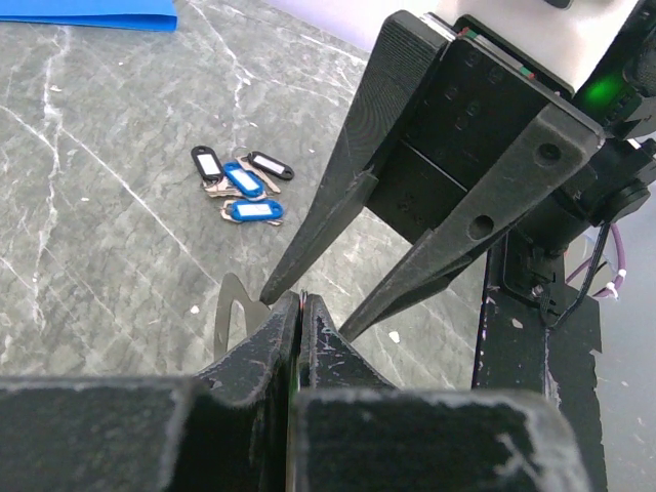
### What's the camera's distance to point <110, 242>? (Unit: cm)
33.5 centimeters

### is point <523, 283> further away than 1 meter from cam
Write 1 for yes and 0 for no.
0

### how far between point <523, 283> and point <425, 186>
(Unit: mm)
287 millimeters

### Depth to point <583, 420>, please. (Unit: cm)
36.5 centimeters

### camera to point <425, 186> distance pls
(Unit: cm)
19.6 centimeters

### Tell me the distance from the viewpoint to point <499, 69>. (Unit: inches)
5.8 inches

